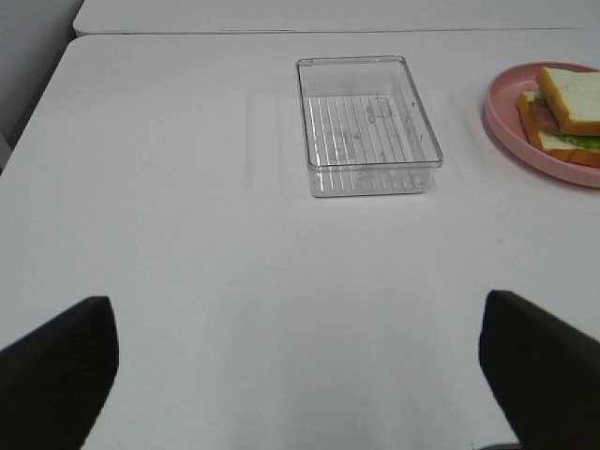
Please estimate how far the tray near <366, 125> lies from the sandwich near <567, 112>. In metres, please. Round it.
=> 0.21 m
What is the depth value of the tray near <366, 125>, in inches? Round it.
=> 22 in
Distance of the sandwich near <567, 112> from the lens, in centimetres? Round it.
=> 48 cm
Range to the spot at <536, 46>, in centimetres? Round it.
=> 67 cm
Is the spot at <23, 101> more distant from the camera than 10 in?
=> yes
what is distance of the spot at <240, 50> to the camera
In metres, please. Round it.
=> 0.66 m
